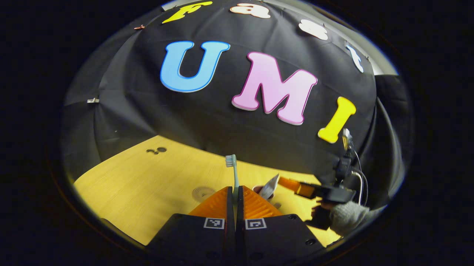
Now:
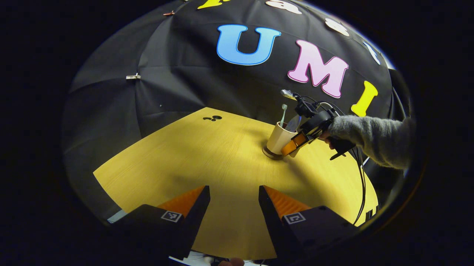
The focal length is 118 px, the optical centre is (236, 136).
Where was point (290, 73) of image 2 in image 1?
[235, 99]
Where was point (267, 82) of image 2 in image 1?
[210, 110]
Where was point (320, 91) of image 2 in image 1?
[274, 119]
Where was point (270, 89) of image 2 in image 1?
[215, 120]
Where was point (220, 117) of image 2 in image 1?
[165, 149]
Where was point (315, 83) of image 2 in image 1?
[268, 109]
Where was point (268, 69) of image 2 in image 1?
[211, 95]
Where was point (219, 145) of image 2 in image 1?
[146, 183]
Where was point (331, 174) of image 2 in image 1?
hidden
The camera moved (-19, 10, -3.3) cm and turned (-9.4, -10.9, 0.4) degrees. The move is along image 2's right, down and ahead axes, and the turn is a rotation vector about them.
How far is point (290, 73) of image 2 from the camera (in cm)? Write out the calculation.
Match in image 1: (235, 99)
Lens distortion: too large to triangulate
Depth ≈ 48.7 cm
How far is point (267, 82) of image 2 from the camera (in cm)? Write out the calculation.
Match in image 1: (210, 110)
Lens distortion: too large to triangulate
Depth ≈ 55.4 cm
